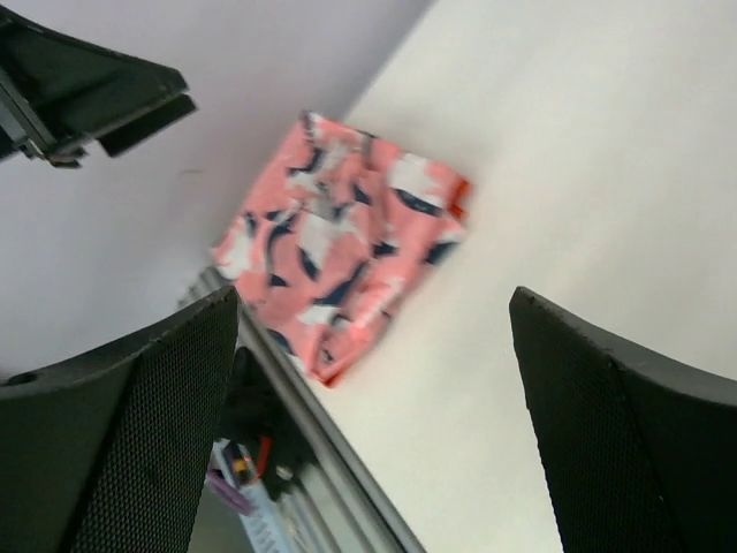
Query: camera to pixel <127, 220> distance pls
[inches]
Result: The camera is 24.6 inches from pixel <127, 220>.
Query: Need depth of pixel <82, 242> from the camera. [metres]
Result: Looks like 0.605 metres.
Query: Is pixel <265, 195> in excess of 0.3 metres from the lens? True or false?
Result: True
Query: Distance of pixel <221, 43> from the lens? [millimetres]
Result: Around 591 millimetres.
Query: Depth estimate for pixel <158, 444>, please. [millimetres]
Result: The camera is 93 millimetres from pixel <158, 444>.
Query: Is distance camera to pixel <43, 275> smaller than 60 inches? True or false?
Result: True
